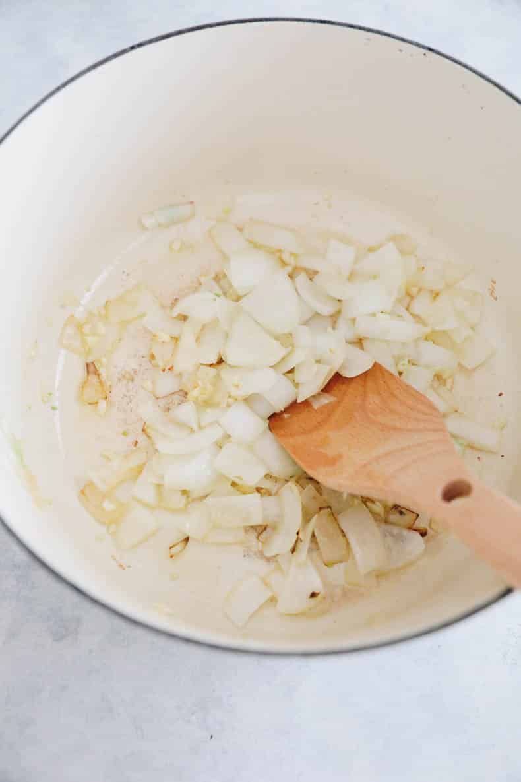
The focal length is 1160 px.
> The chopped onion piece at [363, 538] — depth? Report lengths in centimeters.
That's 48.2 centimeters.
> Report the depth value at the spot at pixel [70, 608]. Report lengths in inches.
That's 19.2 inches.
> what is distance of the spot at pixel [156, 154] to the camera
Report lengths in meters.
The camera is 0.527 meters from the spot at pixel [156, 154].
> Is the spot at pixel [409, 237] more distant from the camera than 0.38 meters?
Yes
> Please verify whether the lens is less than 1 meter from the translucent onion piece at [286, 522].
Yes
